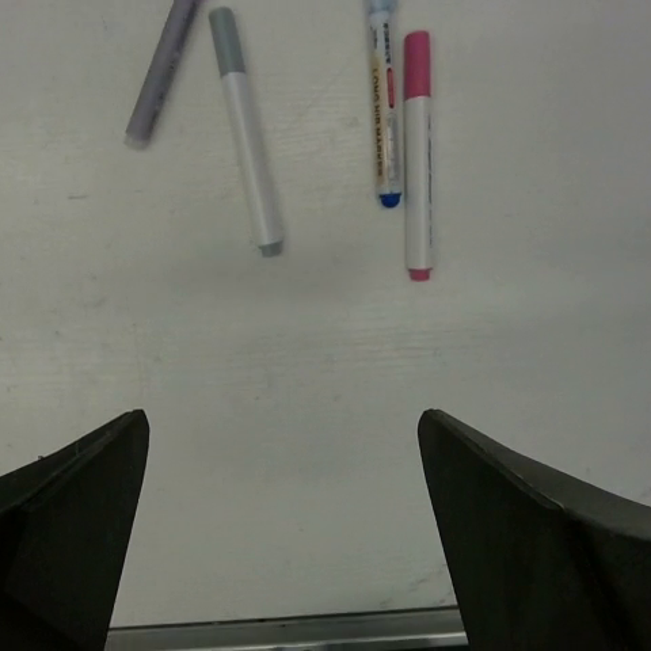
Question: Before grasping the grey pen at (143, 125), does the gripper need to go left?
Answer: yes

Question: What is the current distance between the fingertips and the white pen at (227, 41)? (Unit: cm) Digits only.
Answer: 20.1

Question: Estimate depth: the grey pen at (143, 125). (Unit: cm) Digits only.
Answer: 27.1

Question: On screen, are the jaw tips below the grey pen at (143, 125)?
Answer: yes

